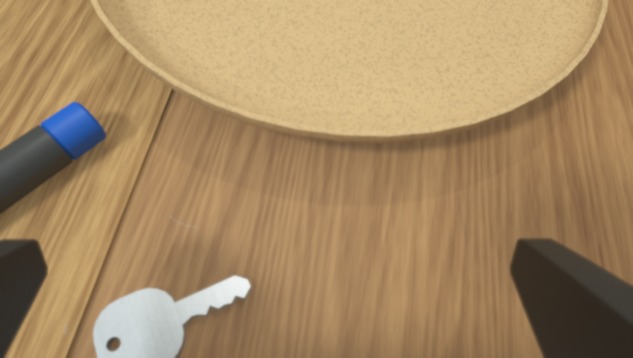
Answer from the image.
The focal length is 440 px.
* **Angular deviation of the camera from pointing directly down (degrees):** 29
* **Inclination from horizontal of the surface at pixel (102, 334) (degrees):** 0
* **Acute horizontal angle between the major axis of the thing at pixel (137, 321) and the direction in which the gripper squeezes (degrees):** 26
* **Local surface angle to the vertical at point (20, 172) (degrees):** 40
